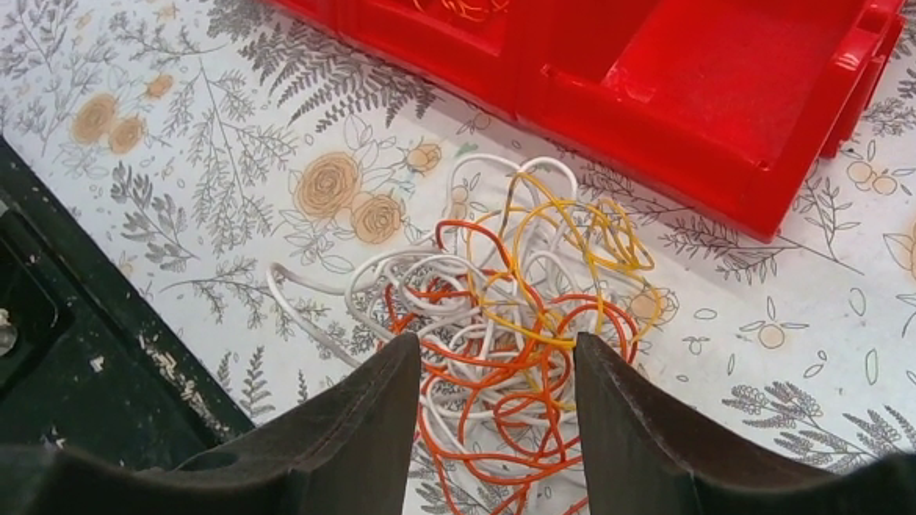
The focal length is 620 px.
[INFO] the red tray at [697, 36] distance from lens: 28.8 cm
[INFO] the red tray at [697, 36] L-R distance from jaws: Right: 9.3 cm
